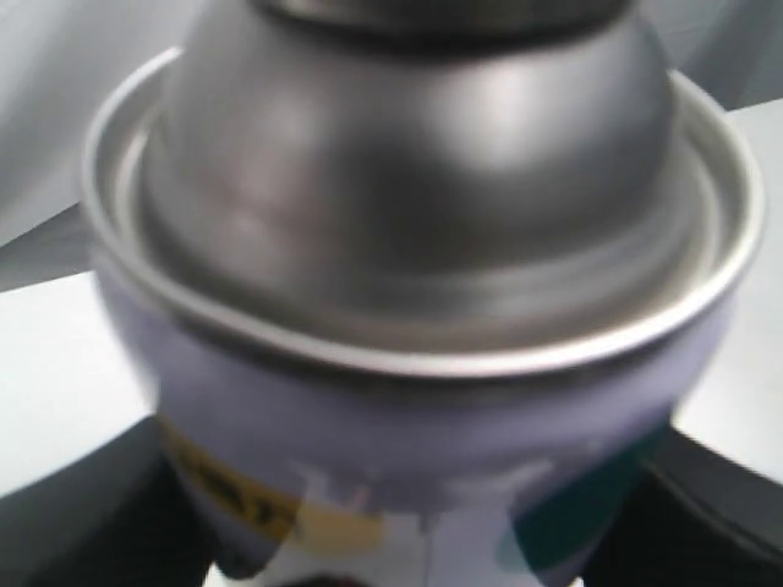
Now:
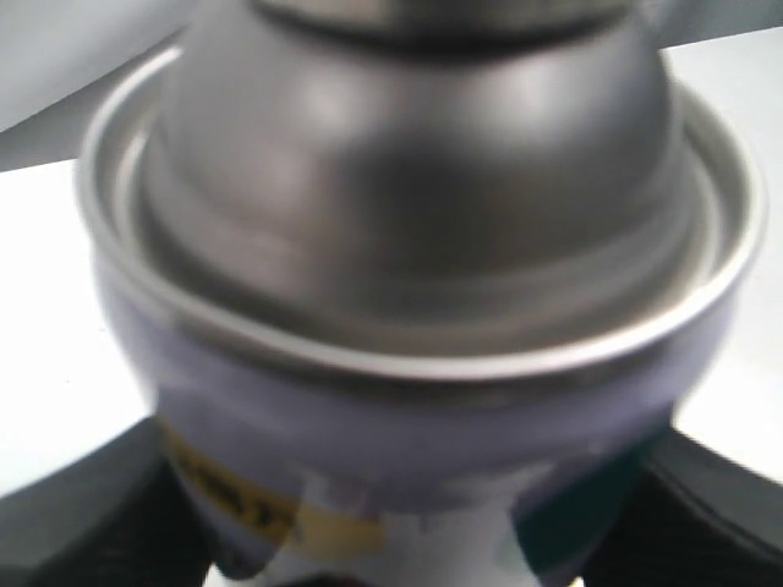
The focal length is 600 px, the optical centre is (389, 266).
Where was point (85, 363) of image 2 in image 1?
[135, 409]
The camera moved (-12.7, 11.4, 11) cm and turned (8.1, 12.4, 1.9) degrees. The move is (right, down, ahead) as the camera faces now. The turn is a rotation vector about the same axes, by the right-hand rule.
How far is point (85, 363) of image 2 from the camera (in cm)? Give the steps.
Same point in image 1: (135, 409)
Lens distortion: small
With the camera's turn undone = (135, 409) rotated by (-8.1, -12.4, -1.9) degrees = (-48, 541)
Parallax in y = 541 - 363 = 178 px
Pixels from centre = 541 - 266 = 275 px
Depth = (focal length × move down - pixels from centre × move ahead) / parallax = (600 × 11.4 - 275 × 11) / 178 = (6840 - 3025) / 178 = 3815 / 178 = 21.4 cm
